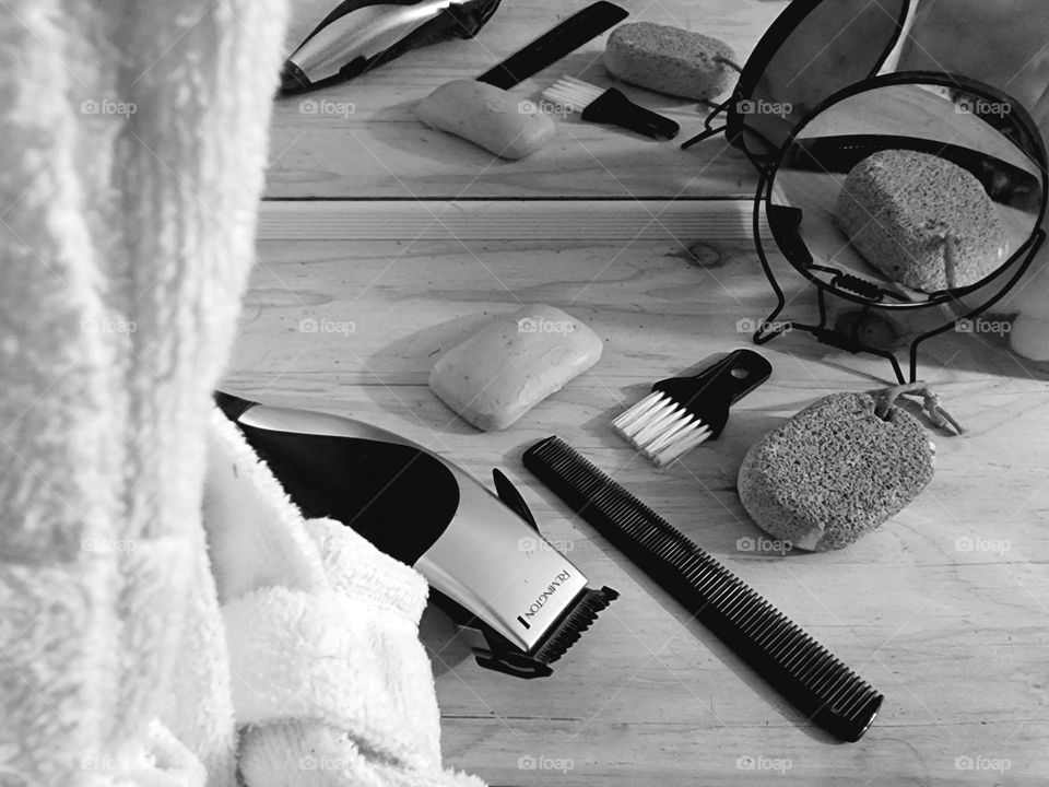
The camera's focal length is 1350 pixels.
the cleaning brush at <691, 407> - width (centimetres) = 3.0
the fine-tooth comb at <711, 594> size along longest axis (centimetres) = 16.3
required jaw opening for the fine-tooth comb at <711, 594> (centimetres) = 2.1
